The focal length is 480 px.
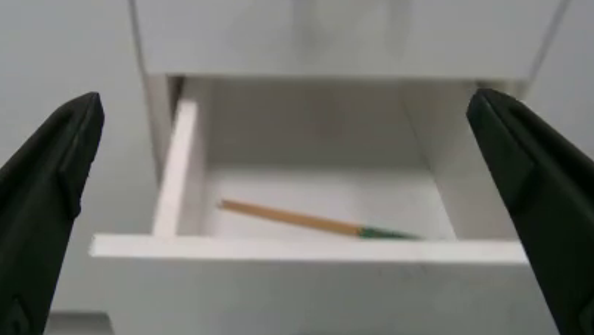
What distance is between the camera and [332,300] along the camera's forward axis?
354 millimetres

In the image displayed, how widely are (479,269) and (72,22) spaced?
0.379 meters

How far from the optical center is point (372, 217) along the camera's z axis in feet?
1.889

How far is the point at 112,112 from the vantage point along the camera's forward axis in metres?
0.469

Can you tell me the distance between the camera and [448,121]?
1.900 ft

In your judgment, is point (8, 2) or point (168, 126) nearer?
point (8, 2)

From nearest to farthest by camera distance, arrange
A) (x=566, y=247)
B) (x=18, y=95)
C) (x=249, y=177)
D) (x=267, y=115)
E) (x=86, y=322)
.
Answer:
(x=566, y=247), (x=18, y=95), (x=249, y=177), (x=267, y=115), (x=86, y=322)

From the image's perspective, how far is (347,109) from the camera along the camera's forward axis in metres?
0.704

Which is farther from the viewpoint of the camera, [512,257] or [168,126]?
[168,126]

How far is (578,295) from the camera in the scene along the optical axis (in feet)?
0.310

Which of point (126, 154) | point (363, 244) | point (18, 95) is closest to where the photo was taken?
point (363, 244)

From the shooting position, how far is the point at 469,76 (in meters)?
0.479

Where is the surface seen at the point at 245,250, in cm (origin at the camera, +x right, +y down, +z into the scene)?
(-3.5, 5.4, 32.1)

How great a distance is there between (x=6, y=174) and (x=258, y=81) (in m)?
0.645

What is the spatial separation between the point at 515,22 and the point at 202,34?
28.2 cm

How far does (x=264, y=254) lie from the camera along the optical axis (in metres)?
0.319

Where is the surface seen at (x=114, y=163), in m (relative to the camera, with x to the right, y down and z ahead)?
(-0.201, -0.004, 0.514)

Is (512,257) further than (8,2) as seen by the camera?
No

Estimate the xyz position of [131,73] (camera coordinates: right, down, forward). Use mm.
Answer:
(-158, -89, 441)

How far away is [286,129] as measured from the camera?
66.4cm

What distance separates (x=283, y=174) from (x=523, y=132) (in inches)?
19.67

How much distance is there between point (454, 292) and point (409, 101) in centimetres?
39.7

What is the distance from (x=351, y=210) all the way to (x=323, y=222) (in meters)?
0.041
